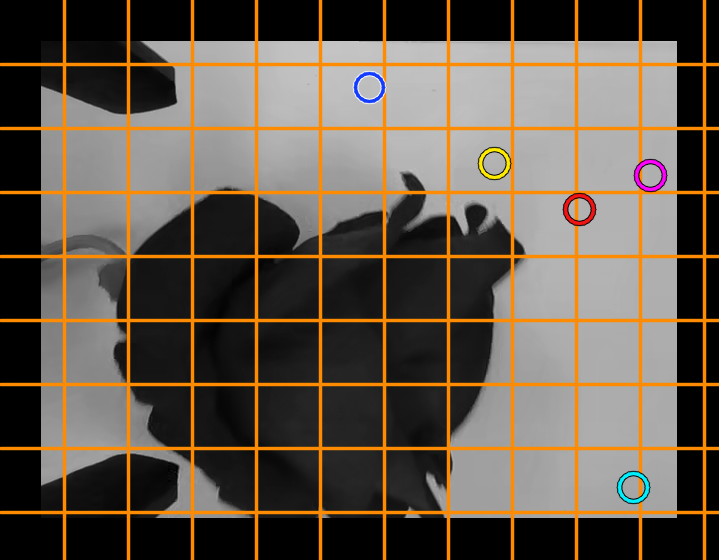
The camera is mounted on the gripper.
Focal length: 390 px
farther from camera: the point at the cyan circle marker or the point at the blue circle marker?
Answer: the point at the blue circle marker
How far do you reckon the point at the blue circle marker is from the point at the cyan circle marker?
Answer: roughly 165 mm
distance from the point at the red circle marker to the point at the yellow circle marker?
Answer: roughly 36 mm
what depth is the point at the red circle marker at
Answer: roughly 145 mm
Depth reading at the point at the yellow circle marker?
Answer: roughly 147 mm
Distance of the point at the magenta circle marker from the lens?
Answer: roughly 151 mm
